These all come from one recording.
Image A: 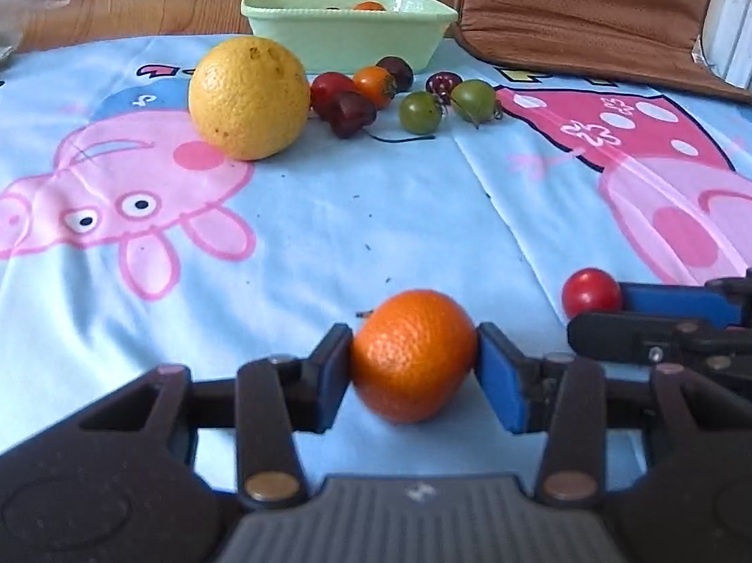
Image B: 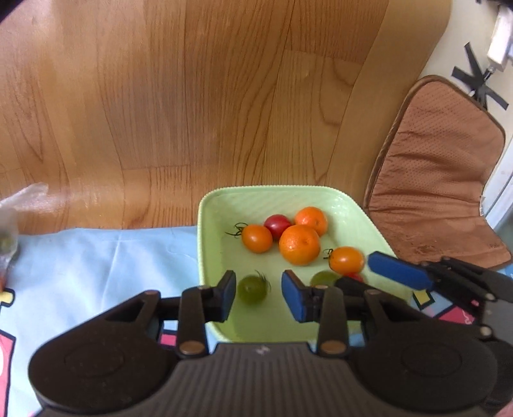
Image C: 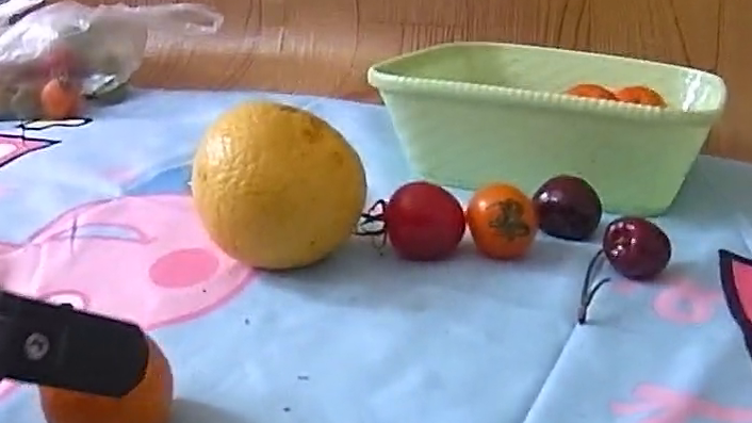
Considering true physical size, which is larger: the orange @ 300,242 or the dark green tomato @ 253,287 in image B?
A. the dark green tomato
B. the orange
B.
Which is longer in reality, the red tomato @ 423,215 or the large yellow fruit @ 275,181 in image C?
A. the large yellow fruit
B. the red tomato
A.
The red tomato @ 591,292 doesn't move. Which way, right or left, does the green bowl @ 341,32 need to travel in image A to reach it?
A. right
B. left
A.
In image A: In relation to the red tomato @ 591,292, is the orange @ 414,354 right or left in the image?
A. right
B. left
B.
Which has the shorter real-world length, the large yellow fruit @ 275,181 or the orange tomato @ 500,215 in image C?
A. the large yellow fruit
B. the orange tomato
B.
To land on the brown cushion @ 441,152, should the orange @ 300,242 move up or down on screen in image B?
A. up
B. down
A.
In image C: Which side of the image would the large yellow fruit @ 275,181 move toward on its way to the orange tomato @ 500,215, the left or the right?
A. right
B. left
A.
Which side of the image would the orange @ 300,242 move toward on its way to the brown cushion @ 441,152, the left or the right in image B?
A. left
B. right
B.
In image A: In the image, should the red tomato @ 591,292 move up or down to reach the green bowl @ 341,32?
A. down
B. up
B.
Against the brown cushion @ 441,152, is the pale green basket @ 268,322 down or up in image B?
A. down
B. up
A.
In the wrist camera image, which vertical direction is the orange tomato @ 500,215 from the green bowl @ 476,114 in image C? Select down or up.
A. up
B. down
B.
